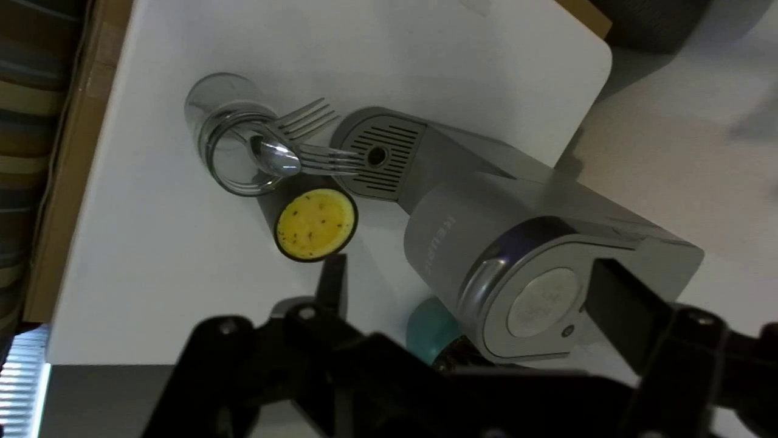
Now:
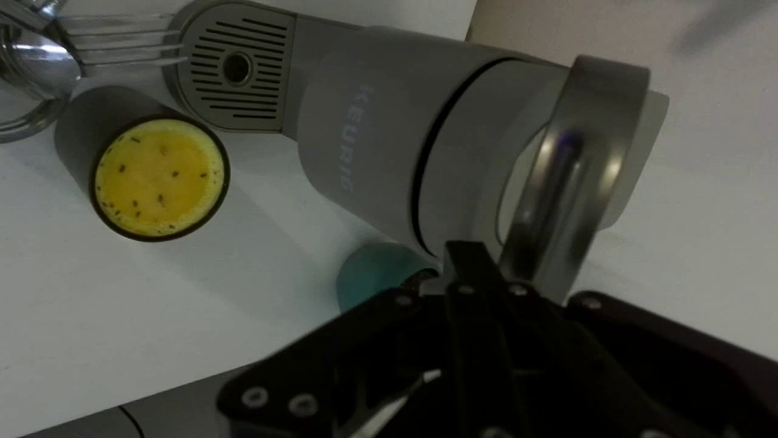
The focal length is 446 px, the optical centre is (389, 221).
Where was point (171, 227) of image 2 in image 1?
[310, 254]
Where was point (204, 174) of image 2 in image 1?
[340, 224]
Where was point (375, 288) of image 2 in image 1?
[437, 334]
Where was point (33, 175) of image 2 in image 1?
[238, 200]
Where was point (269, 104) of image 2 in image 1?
[393, 182]
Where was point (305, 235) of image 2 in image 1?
[393, 277]
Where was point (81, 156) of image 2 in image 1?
[274, 200]
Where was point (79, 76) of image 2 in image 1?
[298, 171]
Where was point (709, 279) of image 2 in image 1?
hidden
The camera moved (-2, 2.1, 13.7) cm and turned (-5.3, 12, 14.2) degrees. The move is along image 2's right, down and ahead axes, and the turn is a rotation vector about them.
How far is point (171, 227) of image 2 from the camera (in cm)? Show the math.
In image 1: (310, 254)
Lens distortion: small
Without the rotation = (310, 254) rotated by (5.3, -12, -14.2) degrees = (216, 245)
Parallax in x = 216 - 171 = 45 px
Pixels from centre = 216 - 389 = -173 px
Depth = (focal length * move right - pixels from centre * move ahead) / parallax = (446 * (-2) - (-173) * 13.7) / 45 = (-892 - (-2370.1)) / 45 = 1478.1 / 45 = 32.8 cm
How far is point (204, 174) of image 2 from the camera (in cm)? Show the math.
In image 1: (340, 224)
Lens distortion: small
Without the rotation = (340, 224) rotated by (5.3, -12, -14.2) degrees = (240, 207)
Parallax in x = 240 - 204 = 36 px
Pixels from centre = 240 - 389 = -149 px
Depth = (focal length * move right - pixels from centre * move ahead) / parallax = (446 * (-2) - (-149) * 13.7) / 36 = (-892 - (-2041.3)) / 36 = 1149.3 / 36 = 31.9 cm
